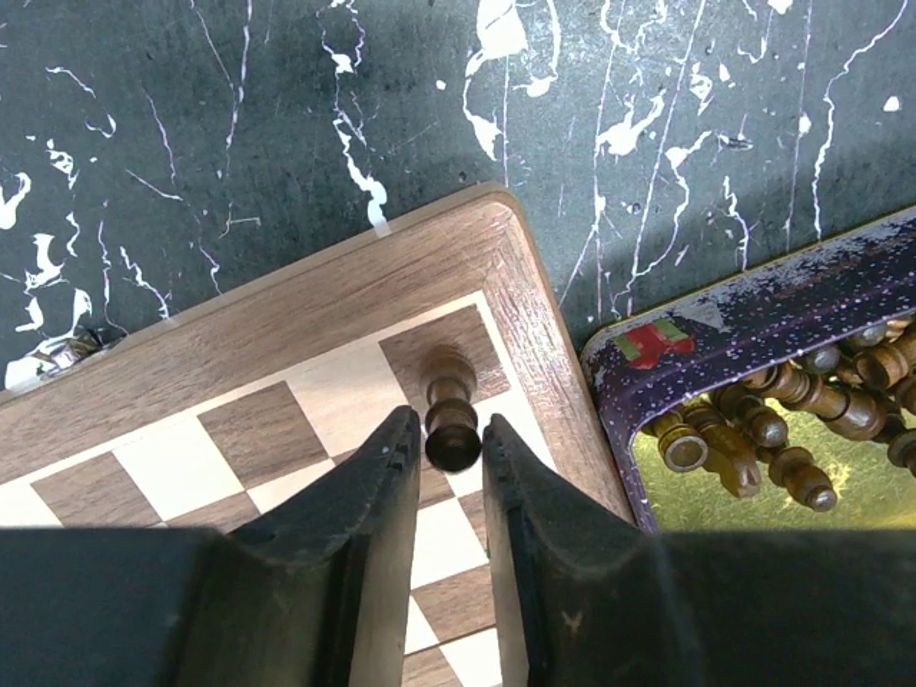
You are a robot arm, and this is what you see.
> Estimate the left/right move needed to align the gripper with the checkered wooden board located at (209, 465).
I'd say 7.6 centimetres left.
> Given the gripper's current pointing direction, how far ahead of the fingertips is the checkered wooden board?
About 1.5 centimetres along the axis.
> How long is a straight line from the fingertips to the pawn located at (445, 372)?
Looks like 3.2 centimetres.
